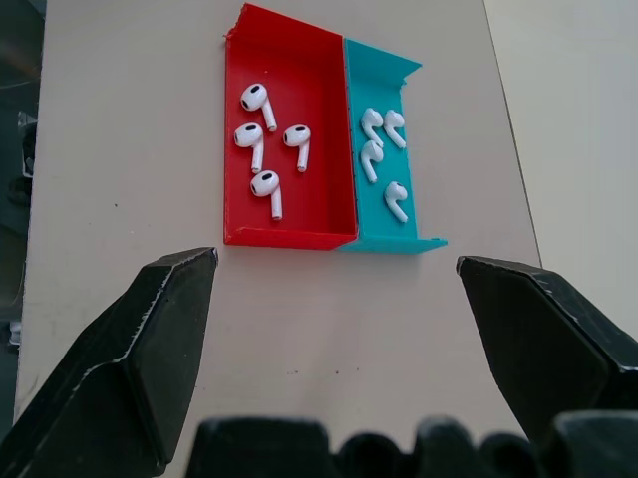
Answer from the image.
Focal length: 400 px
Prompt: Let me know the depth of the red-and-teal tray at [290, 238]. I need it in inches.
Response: Somewhere near 8.9 in.

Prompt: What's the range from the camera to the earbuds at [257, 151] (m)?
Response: Approximately 0.245 m.

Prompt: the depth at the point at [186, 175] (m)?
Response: Roughly 0.231 m from the viewpoint.

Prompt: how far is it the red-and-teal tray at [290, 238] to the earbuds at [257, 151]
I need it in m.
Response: Just about 0.061 m.

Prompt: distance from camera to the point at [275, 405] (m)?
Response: I'd say 0.218 m.

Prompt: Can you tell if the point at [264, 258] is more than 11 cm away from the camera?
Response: Yes.

